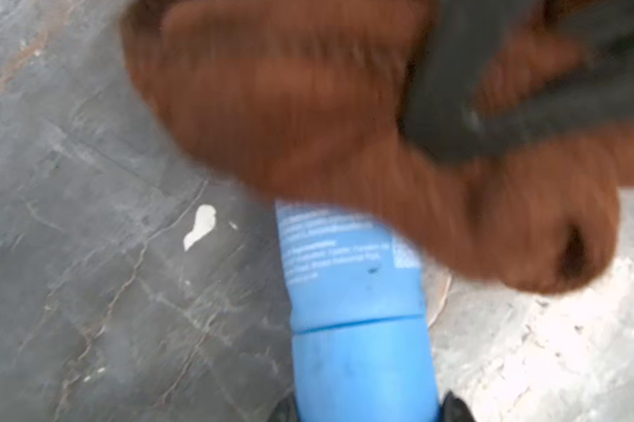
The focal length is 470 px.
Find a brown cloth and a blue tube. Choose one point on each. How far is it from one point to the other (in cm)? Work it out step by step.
Brown cloth: at (272, 41), depth ≈ 8.9 cm
Blue tube: at (365, 375), depth ≈ 8.3 cm
Gap across the image ≈ 6.0 cm
Depth gap = 8.9 - 8.3 = 0.6 cm
Total distance = √(gap across the image² + depth gap²) = √(6.0² + 0.6²) = 6.0 cm
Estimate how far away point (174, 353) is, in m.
0.115
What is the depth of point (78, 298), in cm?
11.5
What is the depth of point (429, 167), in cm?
9.6
